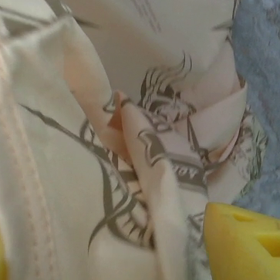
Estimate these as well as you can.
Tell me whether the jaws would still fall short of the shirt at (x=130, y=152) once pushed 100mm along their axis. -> no
